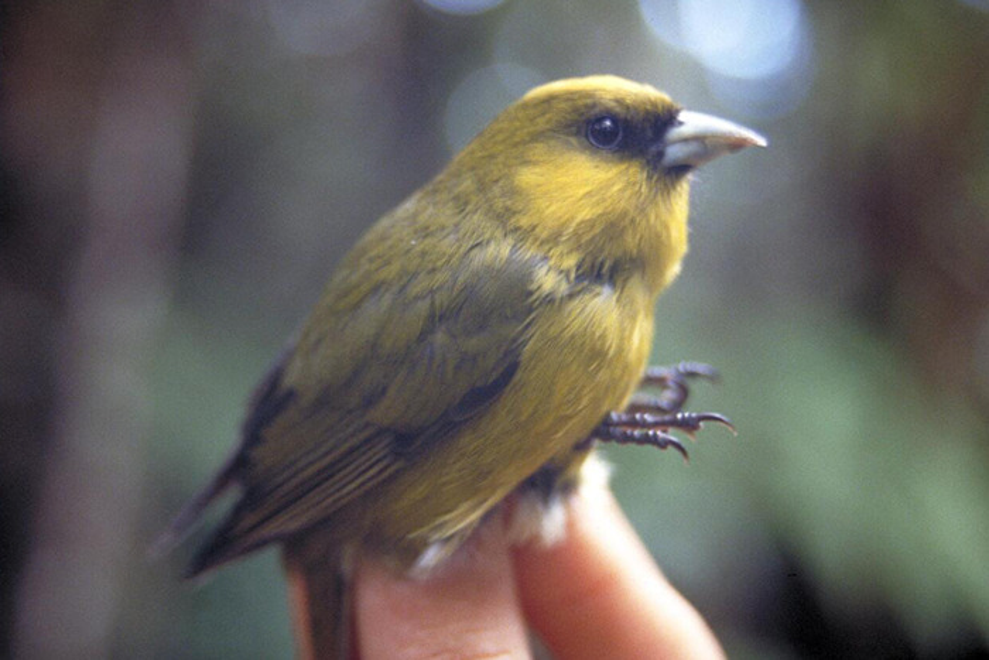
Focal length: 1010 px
From the camera, how far is the yellow bird at 482,335? Answer in inches. 4.9
How wide does the hand have to open to take the yellow bird at 482,335? Answer in inches. 1.9
